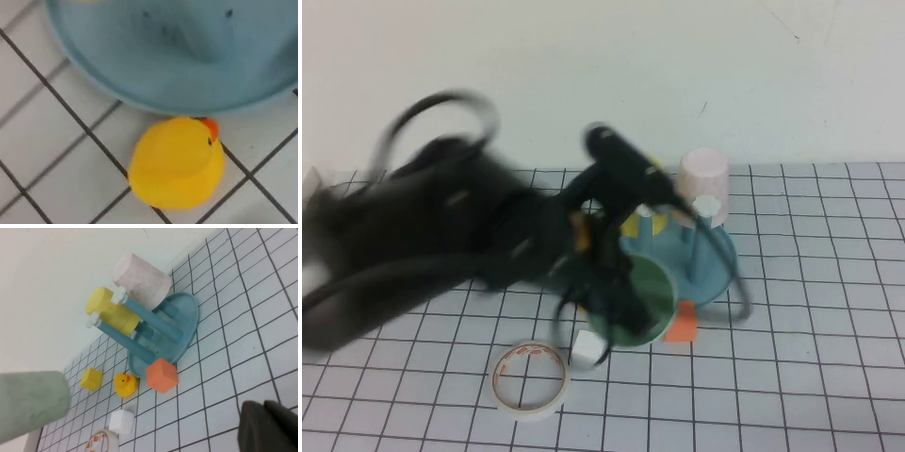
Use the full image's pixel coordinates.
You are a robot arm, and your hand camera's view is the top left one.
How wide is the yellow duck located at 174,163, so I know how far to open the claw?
5 centimeters
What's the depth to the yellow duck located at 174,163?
30 centimeters
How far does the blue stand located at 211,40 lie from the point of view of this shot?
32 centimeters
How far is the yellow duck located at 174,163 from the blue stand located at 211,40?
7 centimeters
